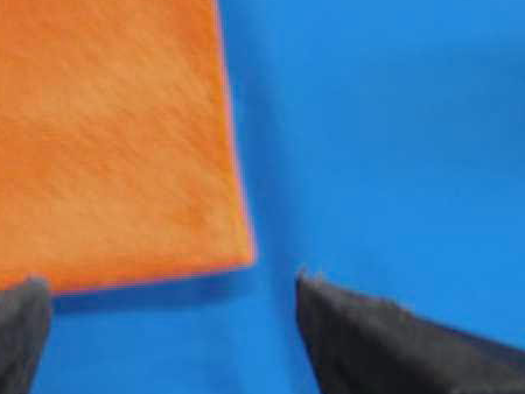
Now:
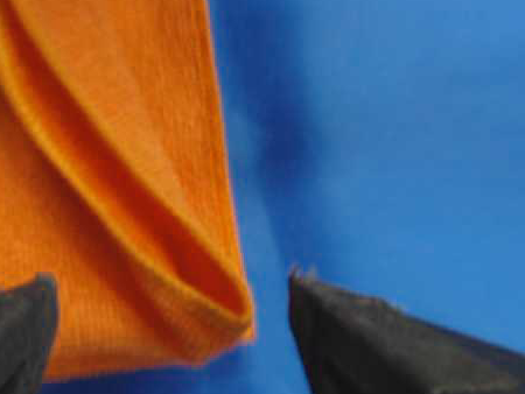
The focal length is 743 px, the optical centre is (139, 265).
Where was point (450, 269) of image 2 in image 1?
[383, 218]
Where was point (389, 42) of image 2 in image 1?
[347, 39]
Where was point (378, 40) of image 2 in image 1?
[339, 37]
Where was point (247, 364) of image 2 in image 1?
[226, 283]
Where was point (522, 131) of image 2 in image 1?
[444, 114]
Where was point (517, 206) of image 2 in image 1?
[436, 172]
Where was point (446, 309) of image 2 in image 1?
[377, 247]
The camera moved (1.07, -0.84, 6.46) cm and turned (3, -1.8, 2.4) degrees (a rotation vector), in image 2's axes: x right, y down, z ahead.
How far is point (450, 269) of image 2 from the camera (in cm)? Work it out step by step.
Same point in image 1: (383, 218)
Lens distortion: small
With the camera's turn undone = (383, 218) rotated by (-3, 1.8, -2.4) degrees = (407, 246)
Parallax in x = 407 - 450 = -43 px
Pixels from centre = 407 - 139 = 268 px
Depth = (focal length * move right - pixels from centre * move ahead) / parallax = (743 * 1.07 - 268 * 6.46) / (-43) = (795.01 - 1731.28) / (-43) = -936.27 / (-43) = 21.8 cm
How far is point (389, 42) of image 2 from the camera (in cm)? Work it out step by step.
Same point in image 1: (347, 39)
Lens distortion: small
With the camera's turn undone = (347, 39) rotated by (-3, 1.8, -2.4) degrees = (360, 70)
Parallax in x = 360 - 389 = -29 px
Pixels from centre = 360 - 139 = 221 px
Depth = (focal length * move right - pixels from centre * move ahead) / parallax = (743 * 1.07 - 221 * 6.46) / (-29) = (795.01 - 1427.66) / (-29) = -632.65 / (-29) = 21.8 cm
